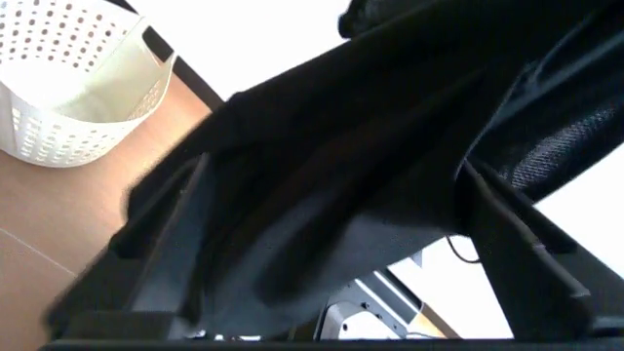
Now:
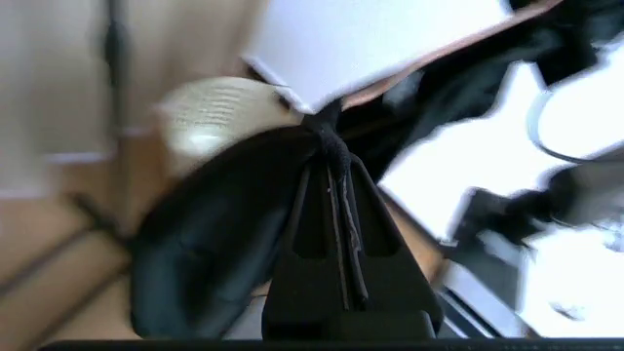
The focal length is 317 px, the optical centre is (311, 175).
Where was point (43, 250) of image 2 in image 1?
out of view
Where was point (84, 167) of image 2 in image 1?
out of view
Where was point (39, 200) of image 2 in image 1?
out of view
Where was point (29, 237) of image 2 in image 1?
out of view
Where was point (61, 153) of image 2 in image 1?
out of view
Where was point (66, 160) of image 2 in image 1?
out of view
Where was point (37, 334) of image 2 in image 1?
out of view
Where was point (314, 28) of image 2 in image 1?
out of view
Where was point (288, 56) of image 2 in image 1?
out of view
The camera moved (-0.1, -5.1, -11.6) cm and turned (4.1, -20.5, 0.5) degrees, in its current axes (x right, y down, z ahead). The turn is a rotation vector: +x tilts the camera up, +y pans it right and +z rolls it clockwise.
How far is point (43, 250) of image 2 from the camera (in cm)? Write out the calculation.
Same point in image 1: out of view, so can't triangulate
Depth ≈ 91.4 cm
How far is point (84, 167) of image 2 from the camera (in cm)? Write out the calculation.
Same point in image 1: out of view, so can't triangulate
Depth ≈ 108.1 cm
